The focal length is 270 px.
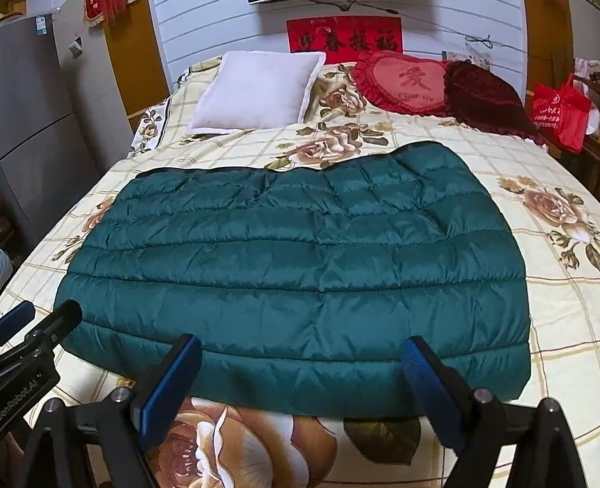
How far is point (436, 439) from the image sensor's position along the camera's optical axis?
0.142m

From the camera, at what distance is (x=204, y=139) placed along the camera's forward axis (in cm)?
83.0

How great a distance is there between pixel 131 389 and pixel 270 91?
89.1cm

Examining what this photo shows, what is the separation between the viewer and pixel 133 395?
0.206 ft

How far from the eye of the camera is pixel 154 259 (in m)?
0.201

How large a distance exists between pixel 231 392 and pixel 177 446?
0.082 m

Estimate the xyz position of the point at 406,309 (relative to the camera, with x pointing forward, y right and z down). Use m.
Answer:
(0.150, 0.064, 0.038)

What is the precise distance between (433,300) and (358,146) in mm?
486

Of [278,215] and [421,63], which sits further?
[421,63]

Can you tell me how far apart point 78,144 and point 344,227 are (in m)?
1.580

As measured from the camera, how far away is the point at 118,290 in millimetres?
187

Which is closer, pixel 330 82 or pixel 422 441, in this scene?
pixel 422 441

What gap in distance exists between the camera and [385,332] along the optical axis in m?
0.145

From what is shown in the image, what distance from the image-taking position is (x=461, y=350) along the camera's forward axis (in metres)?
0.134

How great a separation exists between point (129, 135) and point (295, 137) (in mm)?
1263

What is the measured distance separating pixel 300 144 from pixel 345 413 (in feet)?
1.888

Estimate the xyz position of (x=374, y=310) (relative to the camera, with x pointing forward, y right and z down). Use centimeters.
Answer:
(15.3, 4.4, 3.9)

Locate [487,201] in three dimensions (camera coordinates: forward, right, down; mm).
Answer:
(201, 168, -41)

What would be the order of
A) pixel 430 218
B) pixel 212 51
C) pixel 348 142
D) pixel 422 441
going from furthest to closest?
1. pixel 212 51
2. pixel 348 142
3. pixel 430 218
4. pixel 422 441

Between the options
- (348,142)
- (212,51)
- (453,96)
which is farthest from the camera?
(212,51)

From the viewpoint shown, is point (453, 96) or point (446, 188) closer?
point (446, 188)

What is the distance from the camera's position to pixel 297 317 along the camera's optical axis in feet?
0.510

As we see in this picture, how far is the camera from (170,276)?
184 millimetres
